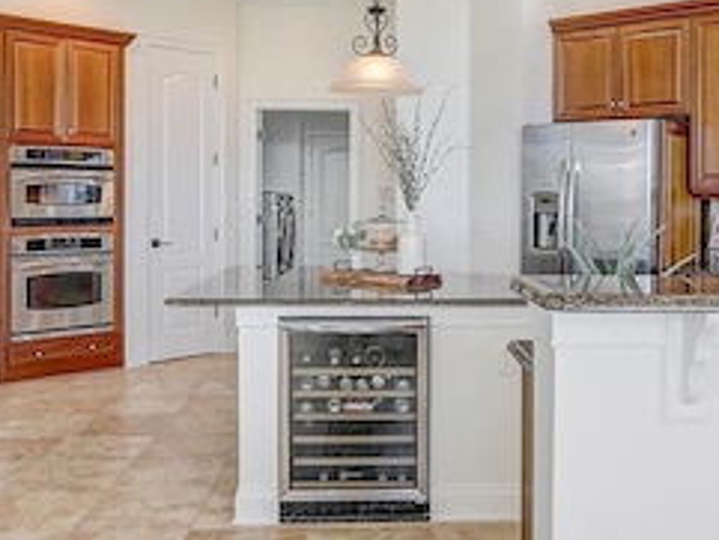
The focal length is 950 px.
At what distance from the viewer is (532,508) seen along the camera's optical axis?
2.17 m

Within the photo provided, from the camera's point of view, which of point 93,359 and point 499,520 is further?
point 93,359

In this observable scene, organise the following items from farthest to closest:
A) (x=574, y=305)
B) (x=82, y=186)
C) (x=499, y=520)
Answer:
(x=82, y=186), (x=499, y=520), (x=574, y=305)

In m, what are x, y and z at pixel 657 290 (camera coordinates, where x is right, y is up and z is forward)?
(0.61, -0.04, 1.89)

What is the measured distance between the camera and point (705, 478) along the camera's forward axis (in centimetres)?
187

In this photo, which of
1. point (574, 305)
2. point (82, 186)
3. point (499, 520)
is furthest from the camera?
point (82, 186)

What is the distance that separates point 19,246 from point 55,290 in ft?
1.26

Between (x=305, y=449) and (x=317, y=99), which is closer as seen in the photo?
(x=305, y=449)

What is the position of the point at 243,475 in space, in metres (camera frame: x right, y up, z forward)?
(-0.46, -0.82, 3.91)

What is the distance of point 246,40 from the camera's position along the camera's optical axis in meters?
7.64

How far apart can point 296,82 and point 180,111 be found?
102 cm

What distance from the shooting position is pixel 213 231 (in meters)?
7.51

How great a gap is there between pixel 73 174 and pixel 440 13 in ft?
8.90

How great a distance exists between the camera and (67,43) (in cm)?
641

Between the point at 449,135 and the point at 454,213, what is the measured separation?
490mm

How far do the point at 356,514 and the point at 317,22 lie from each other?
473cm

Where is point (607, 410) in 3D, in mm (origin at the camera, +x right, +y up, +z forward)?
(490, -273, 1849)

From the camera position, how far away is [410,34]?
5.91 metres

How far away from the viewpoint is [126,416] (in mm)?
5575

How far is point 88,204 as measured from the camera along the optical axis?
261 inches

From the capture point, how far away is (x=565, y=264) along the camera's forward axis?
530 cm

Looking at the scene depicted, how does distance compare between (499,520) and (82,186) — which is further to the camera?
(82,186)

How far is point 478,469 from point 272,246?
460cm
